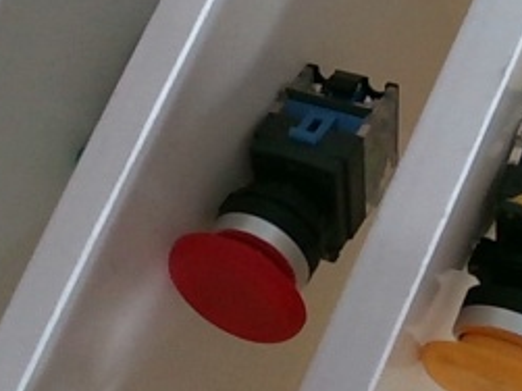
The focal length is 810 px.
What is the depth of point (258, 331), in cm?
20.8
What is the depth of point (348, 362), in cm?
14.3
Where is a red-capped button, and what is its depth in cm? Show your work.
Position in the image: (233, 277)
Endpoints: (171, 249), (304, 315)
Apparent size = √((304 − 171)² + (315 − 249)²) = 148 px
True size ≈ 3.7 cm
Distance from the camera = focal length × true size ÷ apparent size = 810 × 3.7 ÷ 148 = 20.2 cm
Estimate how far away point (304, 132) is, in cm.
21.5
